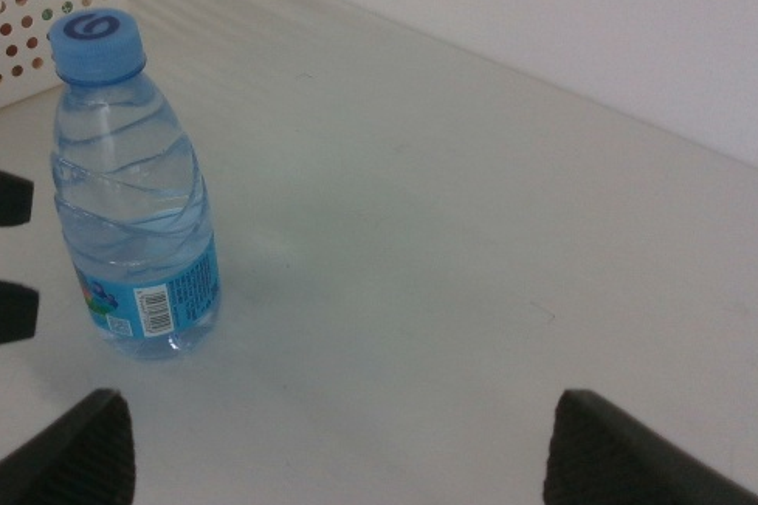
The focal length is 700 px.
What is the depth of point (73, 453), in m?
0.094
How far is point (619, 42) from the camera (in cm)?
50.0
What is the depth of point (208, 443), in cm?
31.9
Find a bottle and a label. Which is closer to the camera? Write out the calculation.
Bottle: pixel (132, 205), depth: about 28.2 cm
Label: pixel (149, 310), depth: about 31.9 cm
Comparison: 28.2 < 31.9
Answer: bottle
